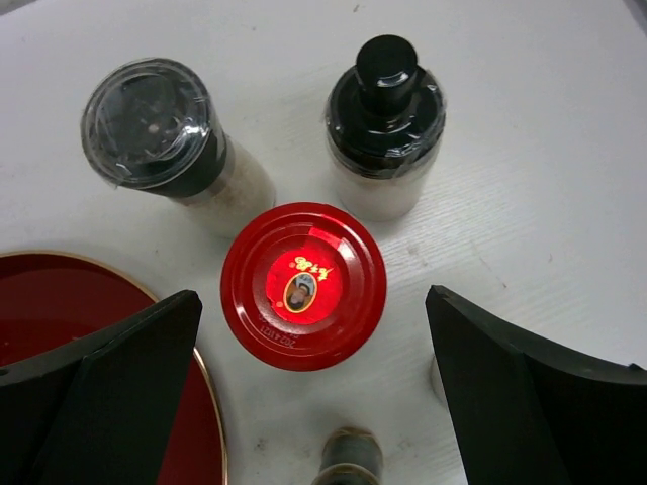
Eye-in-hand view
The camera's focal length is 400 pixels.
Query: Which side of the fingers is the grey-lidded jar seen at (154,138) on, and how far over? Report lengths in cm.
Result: Left 7.0 centimeters.
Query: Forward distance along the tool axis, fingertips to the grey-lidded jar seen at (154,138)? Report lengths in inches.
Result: 2.7 inches.
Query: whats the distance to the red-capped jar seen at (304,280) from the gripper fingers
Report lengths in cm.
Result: 0.7 centimeters.
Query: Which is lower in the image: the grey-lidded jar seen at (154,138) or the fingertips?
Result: The fingertips.
